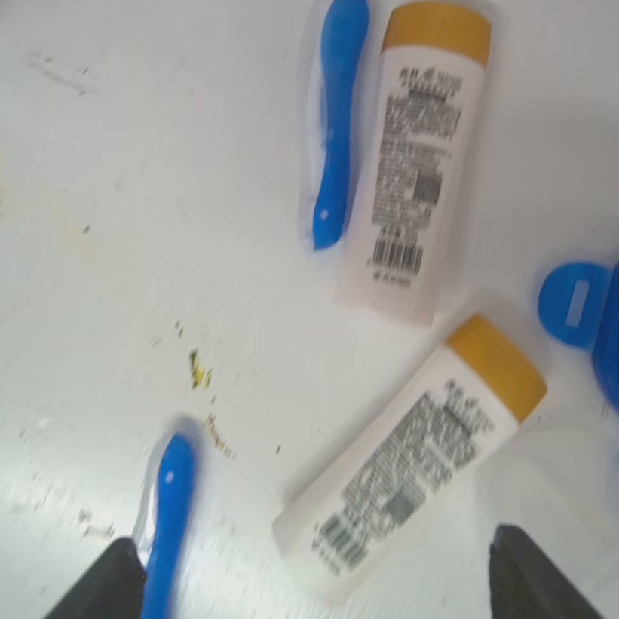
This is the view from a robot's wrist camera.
Question: The white bottle located at (460, 409) — real length (m)? Number only.
Answer: 0.120

